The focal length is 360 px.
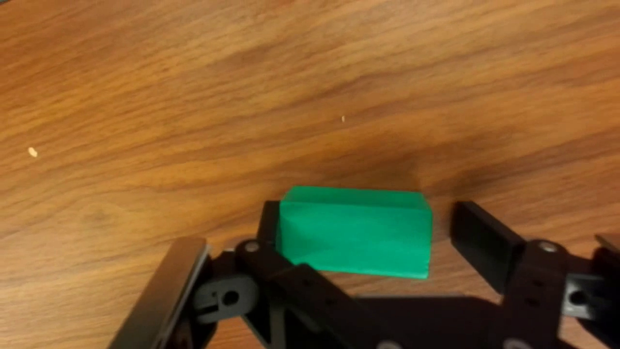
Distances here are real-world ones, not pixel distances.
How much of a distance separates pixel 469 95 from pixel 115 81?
0.546 feet

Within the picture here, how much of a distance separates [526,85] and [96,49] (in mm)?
197

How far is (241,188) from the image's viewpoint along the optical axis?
17.8 cm

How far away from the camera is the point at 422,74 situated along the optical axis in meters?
0.152

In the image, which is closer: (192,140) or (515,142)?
(515,142)

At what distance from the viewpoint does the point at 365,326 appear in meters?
0.074

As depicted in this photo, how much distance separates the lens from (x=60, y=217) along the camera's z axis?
202 mm

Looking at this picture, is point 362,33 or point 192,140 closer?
point 362,33

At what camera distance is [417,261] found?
0.144 m

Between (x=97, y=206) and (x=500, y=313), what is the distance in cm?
19.8

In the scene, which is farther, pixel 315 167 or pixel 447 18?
pixel 315 167

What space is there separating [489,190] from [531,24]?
0.069m

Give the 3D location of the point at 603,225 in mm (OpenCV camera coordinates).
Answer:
(126, 21, 154)

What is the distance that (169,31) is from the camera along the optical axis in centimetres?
16.5

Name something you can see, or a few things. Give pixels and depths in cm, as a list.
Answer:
- green block (355, 240): 14.7 cm

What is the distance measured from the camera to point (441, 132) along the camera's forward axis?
156 millimetres

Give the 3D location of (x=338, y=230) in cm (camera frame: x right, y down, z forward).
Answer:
(1.1, 2.3, 14.8)

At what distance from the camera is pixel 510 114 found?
5.88 inches
